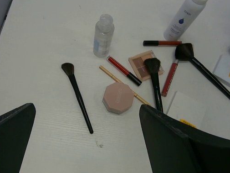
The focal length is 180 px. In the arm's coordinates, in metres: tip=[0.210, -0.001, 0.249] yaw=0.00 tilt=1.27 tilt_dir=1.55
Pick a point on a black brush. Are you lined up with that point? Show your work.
Black brush: pixel (77, 97)
Where the gripper would land if it went straight down: (84, 138)
Offset right in the image ≈ -0.018 m
Offset up in the image ≈ 0.087 m
Image right, in the arm's axes = (cos(yaw), sin(yaw)) = (cos(0.00), sin(0.00)) = (1.000, 0.000)
Image up, in the arm's axes = (-sin(yaw), cos(yaw)) = (0.000, 1.000)
Move = offset right * image right + offset up * image up = -0.018 * (1.000, 0.000) + 0.087 * (0.000, 1.000) = (-0.018, 0.087) m
Goal = tip + move = (0.210, -0.001) + (-0.018, 0.087) = (0.192, 0.086) m
Distance to move = sqrt((-0.018)^2 + 0.087^2) = 0.089 m
Lined up (within 0.02 m)? 0.089 >= 0.02, so no
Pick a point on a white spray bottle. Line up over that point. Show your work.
White spray bottle: pixel (186, 13)
Where the gripper would land if it went straight down: (84, 138)
Offset right in the image ≈ 0.216 m
Offset up in the image ≈ 0.253 m
Image right, in the arm's axes = (cos(yaw), sin(yaw)) = (cos(0.00), sin(0.00)) = (1.000, 0.000)
Image up, in the arm's axes = (-sin(yaw), cos(yaw)) = (0.000, 1.000)
Move = offset right * image right + offset up * image up = 0.216 * (1.000, 0.000) + 0.253 * (0.000, 1.000) = (0.216, 0.253) m
Goal = tip + move = (0.210, -0.001) + (0.216, 0.253) = (0.426, 0.252) m
Distance to move = sqrt(0.216^2 + 0.253^2) = 0.333 m
Lined up before the move (within 0.02 m)? 0.333 >= 0.02, so no
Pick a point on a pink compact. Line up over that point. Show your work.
Pink compact: pixel (118, 98)
Where the gripper would land if it went straight down: (84, 138)
Offset right in the image ≈ 0.069 m
Offset up in the image ≈ 0.080 m
Image right, in the arm's axes = (cos(yaw), sin(yaw)) = (cos(0.00), sin(0.00)) = (1.000, 0.000)
Image up, in the arm's axes = (-sin(yaw), cos(yaw)) = (0.000, 1.000)
Move = offset right * image right + offset up * image up = 0.069 * (1.000, 0.000) + 0.080 * (0.000, 1.000) = (0.069, 0.080) m
Goal = tip + move = (0.210, -0.001) + (0.069, 0.080) = (0.279, 0.079) m
Distance to move = sqrt(0.069^2 + 0.080^2) = 0.106 m
Lined up before the move (within 0.02 m)? 0.106 >= 0.02, so no
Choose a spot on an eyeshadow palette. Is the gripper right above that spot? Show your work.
Eyeshadow palette: pixel (140, 65)
Where the gripper would land if it went straight down: (84, 138)
Offset right in the image ≈ 0.134 m
Offset up in the image ≈ 0.172 m
Image right, in the arm's axes = (cos(yaw), sin(yaw)) = (cos(0.00), sin(0.00)) = (1.000, 0.000)
Image up, in the arm's axes = (-sin(yaw), cos(yaw)) = (0.000, 1.000)
Move = offset right * image right + offset up * image up = 0.134 * (1.000, 0.000) + 0.172 * (0.000, 1.000) = (0.134, 0.172) m
Goal = tip + move = (0.210, -0.001) + (0.134, 0.172) = (0.344, 0.171) m
Distance to move = sqrt(0.134^2 + 0.172^2) = 0.218 m
Lined up (within 0.02 m)? 0.218 >= 0.02, so no
